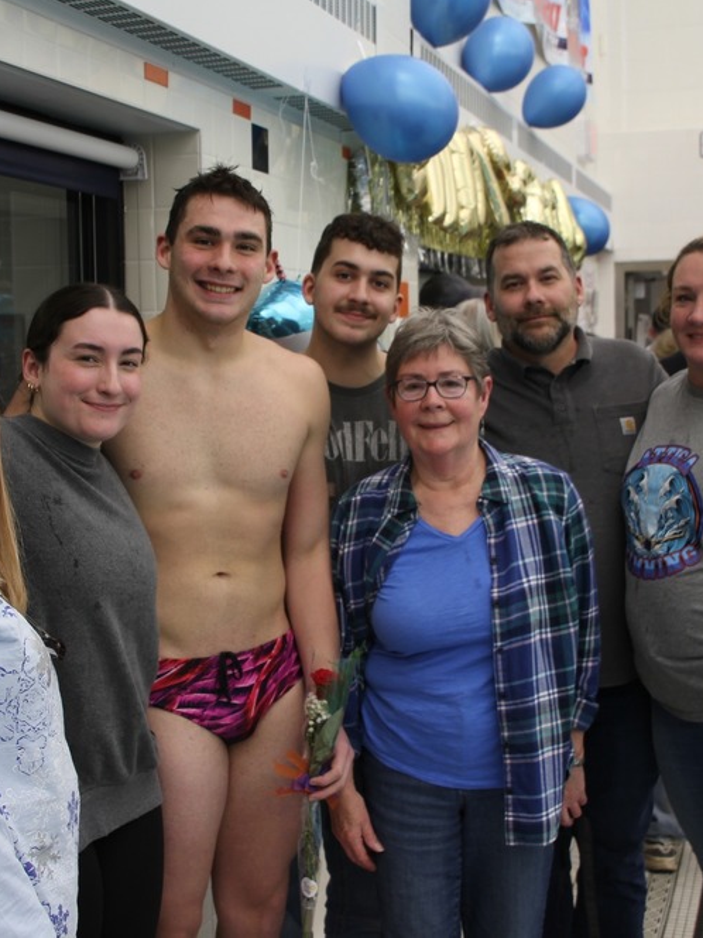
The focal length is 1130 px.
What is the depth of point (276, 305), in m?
2.963
